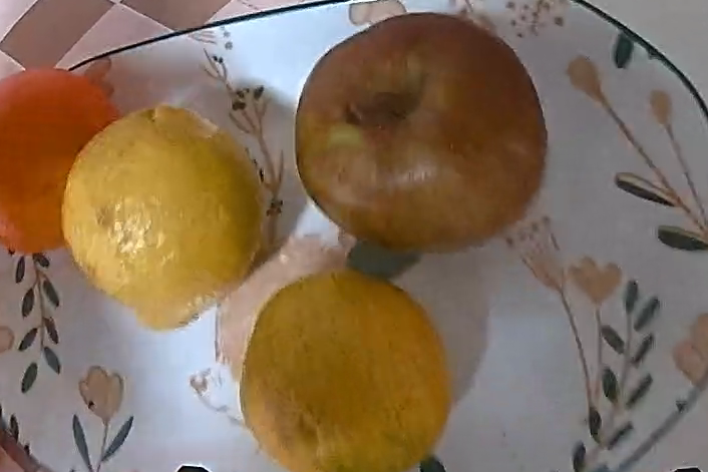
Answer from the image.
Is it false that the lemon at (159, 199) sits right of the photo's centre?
yes
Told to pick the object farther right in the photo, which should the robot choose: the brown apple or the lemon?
the brown apple
